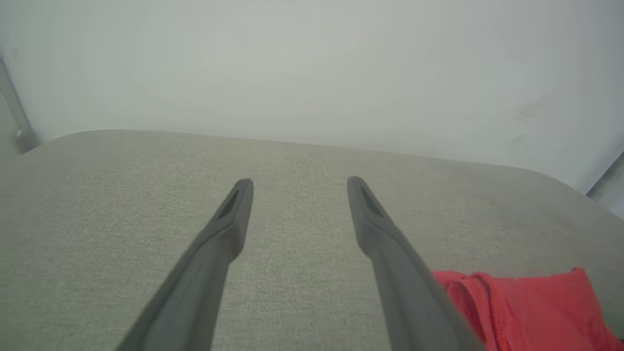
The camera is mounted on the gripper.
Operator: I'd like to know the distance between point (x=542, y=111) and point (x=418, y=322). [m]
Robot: 0.958
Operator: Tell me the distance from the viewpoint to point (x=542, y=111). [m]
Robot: 0.697
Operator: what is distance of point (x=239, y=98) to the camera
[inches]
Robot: 23.1
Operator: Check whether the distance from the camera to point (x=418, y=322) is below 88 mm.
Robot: Yes
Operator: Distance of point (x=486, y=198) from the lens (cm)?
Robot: 38.3
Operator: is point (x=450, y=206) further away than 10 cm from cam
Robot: Yes
